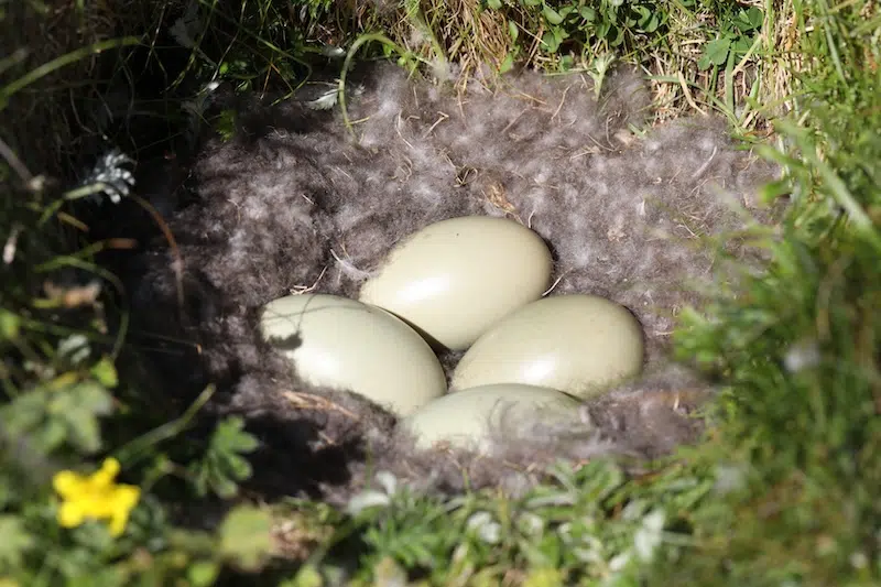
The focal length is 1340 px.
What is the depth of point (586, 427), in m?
0.459
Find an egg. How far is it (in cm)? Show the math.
Pixel: (460, 278)
Edge pixels: (363, 302), (548, 253)
Size in pixels = sqrt((548 - 363)^2 + (302 - 253)^2) = 191 px
Actual size: about 7.7 cm
Depth = focal length * actual size / size in pixels = 1340 * 7.7 / 191 = 54.0 cm
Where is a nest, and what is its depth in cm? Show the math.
Pixel: (415, 184)
Edge pixels: (133, 303), (768, 215)
Size in pixels = sqrt((768 - 133)^2 + (303 - 215)^2) = 641 px
Actual size: about 26.7 cm
Depth = focal length * actual size / size in pixels = 1340 * 26.7 / 641 = 55.8 cm
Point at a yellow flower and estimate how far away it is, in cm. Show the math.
Pixel: (95, 497)
Edge pixels: (55, 490), (137, 501)
Size in pixels = sqrt((137 - 55)^2 + (501 - 490)^2) = 83 px
Actual size: about 2.3 cm
Depth = focal length * actual size / size in pixels = 1340 * 2.3 / 83 = 37.1 cm
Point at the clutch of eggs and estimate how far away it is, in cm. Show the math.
Pixel: (461, 316)
Edge pixels: (260, 326), (640, 339)
Size in pixels = sqrt((640 - 260)^2 + (339 - 326)^2) = 380 px
Actual size: about 14.4 cm
Depth = focal length * actual size / size in pixels = 1340 * 14.4 / 380 = 50.8 cm
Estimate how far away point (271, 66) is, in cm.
56.8
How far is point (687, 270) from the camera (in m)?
0.547
